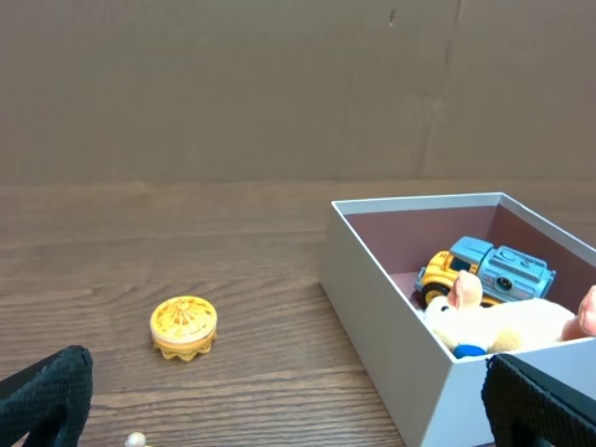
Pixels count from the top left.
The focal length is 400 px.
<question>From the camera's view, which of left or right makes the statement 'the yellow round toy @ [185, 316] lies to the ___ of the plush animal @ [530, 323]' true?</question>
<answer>left</answer>
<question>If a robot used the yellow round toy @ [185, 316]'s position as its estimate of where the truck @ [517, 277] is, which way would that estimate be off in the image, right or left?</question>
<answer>left</answer>
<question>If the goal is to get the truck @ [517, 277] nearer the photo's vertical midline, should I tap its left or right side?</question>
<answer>right</answer>
